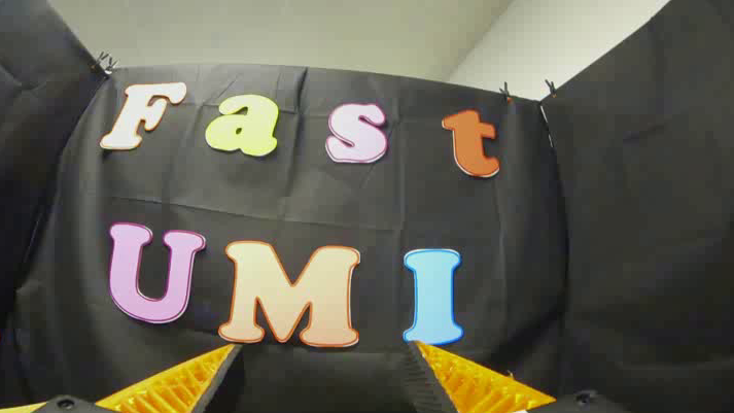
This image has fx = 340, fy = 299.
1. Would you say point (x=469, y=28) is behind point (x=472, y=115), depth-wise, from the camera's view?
yes
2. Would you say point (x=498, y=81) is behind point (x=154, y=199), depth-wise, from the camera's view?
yes
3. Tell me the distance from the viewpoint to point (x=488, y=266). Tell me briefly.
Roughly 952 mm.
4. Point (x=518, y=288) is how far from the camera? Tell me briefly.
Close to 930 mm.
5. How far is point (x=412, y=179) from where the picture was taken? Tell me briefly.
Roughly 1059 mm from the viewpoint.
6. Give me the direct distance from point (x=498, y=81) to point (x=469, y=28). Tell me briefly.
Best guess: 776 mm.
